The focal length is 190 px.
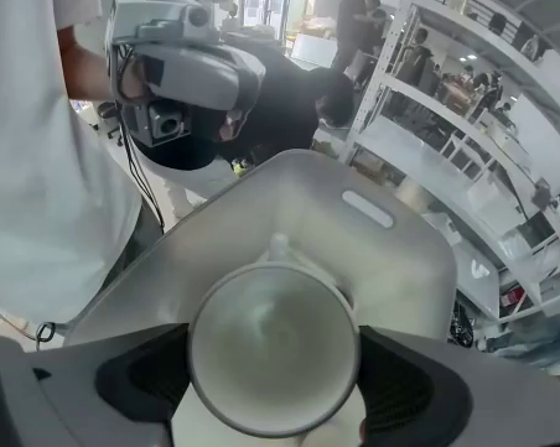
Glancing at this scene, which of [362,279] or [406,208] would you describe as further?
[362,279]

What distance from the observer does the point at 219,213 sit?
18.3cm

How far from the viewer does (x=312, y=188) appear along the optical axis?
27.0 centimetres

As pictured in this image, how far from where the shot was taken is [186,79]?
8.8cm

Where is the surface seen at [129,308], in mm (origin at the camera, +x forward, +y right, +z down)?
(131, -136, 76)

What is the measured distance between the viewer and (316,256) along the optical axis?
38.0 cm

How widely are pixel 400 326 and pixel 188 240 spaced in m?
0.281

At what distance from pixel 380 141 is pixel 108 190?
1.319 m

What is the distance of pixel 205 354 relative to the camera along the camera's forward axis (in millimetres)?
77

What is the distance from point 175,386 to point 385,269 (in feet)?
1.015

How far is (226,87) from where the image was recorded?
0.282ft

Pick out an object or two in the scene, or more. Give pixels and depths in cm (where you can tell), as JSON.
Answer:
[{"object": "basket", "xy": [377, 247], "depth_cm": 26.9}, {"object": "cup", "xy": [273, 351]}]

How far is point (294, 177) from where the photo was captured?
26.4 centimetres

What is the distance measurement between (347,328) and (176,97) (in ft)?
0.558

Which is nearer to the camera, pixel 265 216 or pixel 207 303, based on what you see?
pixel 207 303

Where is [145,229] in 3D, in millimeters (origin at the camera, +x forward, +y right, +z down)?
(361, -298, 10)

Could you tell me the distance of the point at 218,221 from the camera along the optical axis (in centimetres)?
18.9
